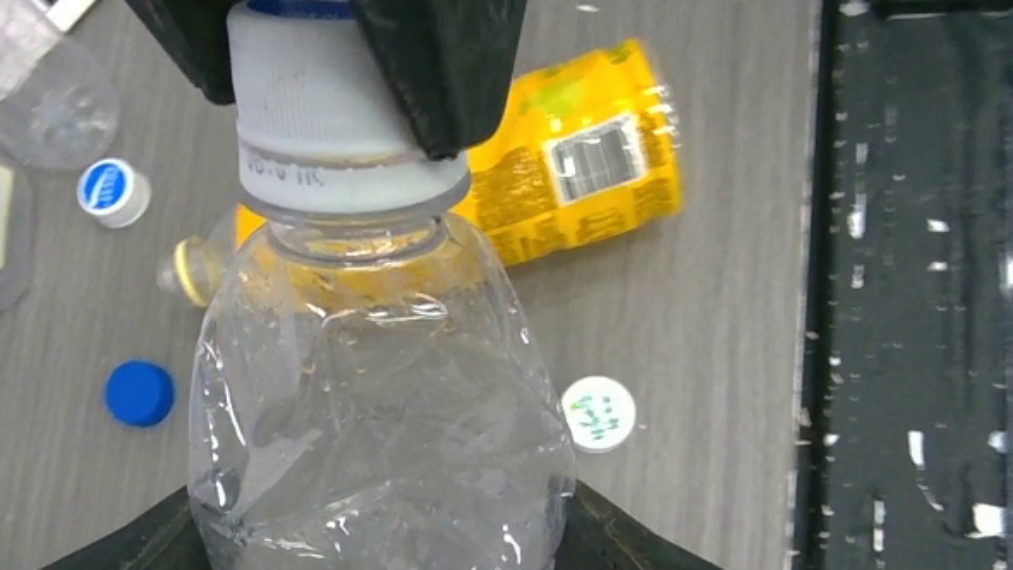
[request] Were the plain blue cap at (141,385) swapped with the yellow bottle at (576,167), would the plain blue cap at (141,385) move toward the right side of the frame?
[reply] yes
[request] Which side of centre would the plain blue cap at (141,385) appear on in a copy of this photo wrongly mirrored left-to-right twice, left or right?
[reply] left
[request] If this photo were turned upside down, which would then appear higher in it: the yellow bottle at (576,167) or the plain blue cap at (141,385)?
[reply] the plain blue cap
